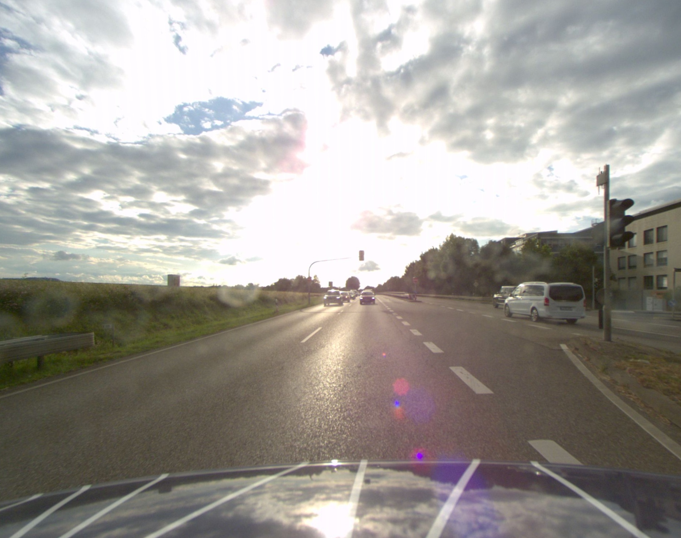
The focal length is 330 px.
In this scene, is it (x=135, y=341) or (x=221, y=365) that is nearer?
(x=221, y=365)

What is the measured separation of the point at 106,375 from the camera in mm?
7158

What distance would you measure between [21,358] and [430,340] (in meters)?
9.68

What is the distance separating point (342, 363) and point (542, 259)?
57814 mm

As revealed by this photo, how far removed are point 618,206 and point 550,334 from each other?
5.59 meters

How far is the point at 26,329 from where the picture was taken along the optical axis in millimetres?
10891

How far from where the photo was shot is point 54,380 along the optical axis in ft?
22.6

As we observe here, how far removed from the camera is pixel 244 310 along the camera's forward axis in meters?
27.0

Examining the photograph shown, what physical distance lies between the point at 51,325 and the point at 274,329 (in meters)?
7.41

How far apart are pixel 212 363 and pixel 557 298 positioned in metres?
13.2

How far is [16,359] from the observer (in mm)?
6559

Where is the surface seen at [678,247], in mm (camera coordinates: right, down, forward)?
(45104, -2849, 41061)

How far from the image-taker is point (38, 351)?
22.8ft

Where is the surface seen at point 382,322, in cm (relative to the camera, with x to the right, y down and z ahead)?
(214, 269, 1626)

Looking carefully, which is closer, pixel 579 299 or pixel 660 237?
pixel 579 299

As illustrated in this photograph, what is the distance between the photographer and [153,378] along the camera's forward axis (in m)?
6.86

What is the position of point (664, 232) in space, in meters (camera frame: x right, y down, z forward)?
(46.80, -5.28, 44.91)

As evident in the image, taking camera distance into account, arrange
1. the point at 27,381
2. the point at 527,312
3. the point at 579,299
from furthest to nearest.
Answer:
the point at 527,312 > the point at 579,299 > the point at 27,381

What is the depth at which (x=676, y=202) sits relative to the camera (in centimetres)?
4619

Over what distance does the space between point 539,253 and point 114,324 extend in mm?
59838

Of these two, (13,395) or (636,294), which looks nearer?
(13,395)

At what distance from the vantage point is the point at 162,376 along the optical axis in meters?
6.92

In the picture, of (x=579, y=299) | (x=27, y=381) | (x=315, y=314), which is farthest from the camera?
(x=315, y=314)
